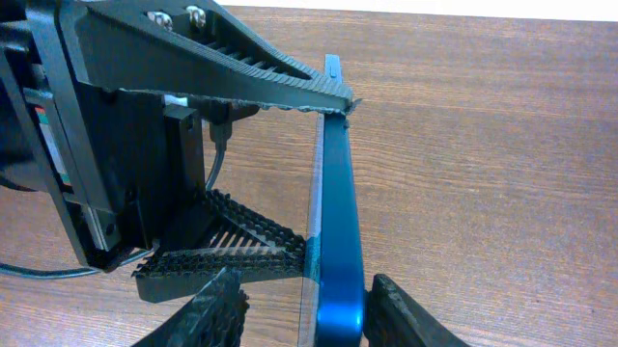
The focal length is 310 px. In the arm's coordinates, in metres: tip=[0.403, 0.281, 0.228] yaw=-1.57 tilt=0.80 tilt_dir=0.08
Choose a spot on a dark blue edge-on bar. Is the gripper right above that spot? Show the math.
Dark blue edge-on bar: at (342, 278)
Going straight down, the gripper lands at: (326, 292)
Error right in the picture ≈ 0.010 m
Error up in the picture ≈ 0.002 m
Picture right, in the arm's axes = (cos(yaw), sin(yaw)) = (cos(-1.57), sin(-1.57)) = (0.001, -1.000)
Picture up, in the arm's axes = (-sin(yaw), cos(yaw)) = (1.000, 0.001)
Move = error right · picture right + error up · picture up = 0.010 · (0.001, -1.000) + 0.002 · (1.000, 0.001) = (0.002, -0.010) m
Goal = tip + move = (0.403, 0.281) + (0.002, -0.010) = (0.405, 0.271) m
Length of the move = √(0.002² + (-0.010)²) = 0.010 m
Lined up (within 0.02 m)? 0.010 < 0.02, so yes
